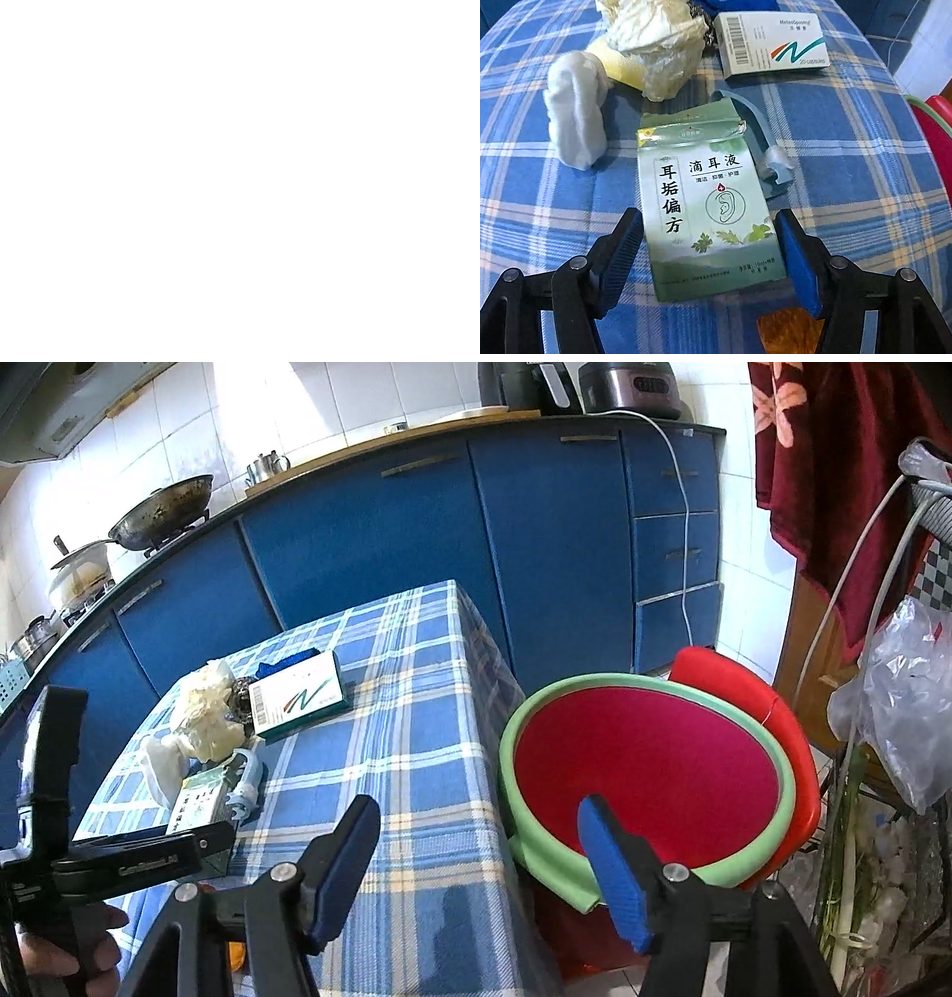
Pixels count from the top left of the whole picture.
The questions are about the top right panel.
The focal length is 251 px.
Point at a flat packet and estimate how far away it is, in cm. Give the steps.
Location: (705, 206)
Edges: (643, 213), (761, 187)
Size in pixels = √((761 - 643)² + (213 - 187)²) = 121 px
Real size ≈ 5.6 cm
Distance from the camera = focal length × real size / size in pixels = 251 × 5.6 / 121 = 11.6 cm
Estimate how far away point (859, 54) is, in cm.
22.6
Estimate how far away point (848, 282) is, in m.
0.063
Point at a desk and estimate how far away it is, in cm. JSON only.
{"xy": [859, 154], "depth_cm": 15.9}
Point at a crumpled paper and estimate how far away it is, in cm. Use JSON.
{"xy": [652, 32], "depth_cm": 11.1}
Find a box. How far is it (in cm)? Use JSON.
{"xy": [774, 44], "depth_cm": 17.5}
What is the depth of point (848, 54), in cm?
22.2
